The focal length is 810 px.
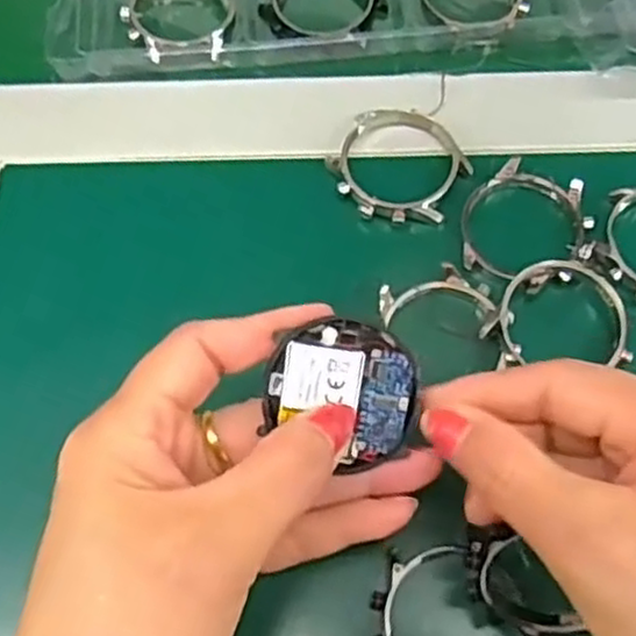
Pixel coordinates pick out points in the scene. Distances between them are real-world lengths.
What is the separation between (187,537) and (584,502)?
0.306ft

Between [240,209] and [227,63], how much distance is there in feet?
0.249

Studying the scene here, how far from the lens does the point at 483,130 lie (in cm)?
32.5

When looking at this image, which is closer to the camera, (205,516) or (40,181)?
(205,516)

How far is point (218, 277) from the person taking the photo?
1.035ft

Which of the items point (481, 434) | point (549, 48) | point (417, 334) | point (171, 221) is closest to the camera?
point (481, 434)

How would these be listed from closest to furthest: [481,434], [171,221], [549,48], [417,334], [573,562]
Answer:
[573,562]
[481,434]
[417,334]
[171,221]
[549,48]

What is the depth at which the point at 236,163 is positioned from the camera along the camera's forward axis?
33.1cm

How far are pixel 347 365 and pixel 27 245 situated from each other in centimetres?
15.8

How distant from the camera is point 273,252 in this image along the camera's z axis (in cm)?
31.9

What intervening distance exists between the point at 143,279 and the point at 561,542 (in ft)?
0.620

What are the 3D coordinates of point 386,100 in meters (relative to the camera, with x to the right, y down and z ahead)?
(0.029, -0.091, 0.334)

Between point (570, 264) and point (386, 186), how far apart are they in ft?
0.252

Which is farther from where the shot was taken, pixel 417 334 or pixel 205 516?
pixel 417 334

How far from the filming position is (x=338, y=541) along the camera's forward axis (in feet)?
0.744

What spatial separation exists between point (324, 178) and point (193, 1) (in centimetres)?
12.1

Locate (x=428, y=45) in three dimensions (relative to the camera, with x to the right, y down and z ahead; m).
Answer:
(0.049, -0.121, 0.355)

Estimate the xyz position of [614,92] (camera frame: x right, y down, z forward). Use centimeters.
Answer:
(12.5, -9.5, 33.5)

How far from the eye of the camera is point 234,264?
1.041ft

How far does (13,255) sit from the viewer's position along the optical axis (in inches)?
12.36

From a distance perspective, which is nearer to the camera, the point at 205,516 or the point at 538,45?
the point at 205,516

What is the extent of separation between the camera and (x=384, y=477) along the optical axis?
0.227m

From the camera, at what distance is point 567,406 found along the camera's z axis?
0.206m
